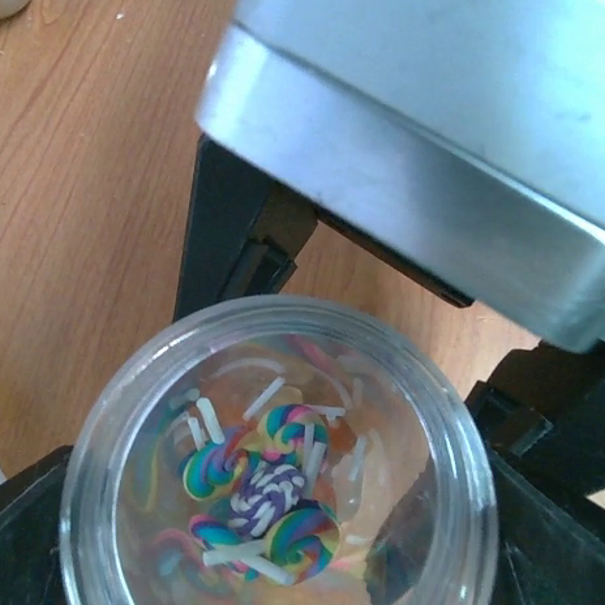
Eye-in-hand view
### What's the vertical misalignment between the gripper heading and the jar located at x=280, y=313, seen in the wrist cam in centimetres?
up 2.9 cm

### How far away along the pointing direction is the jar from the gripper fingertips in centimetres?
1.0 cm

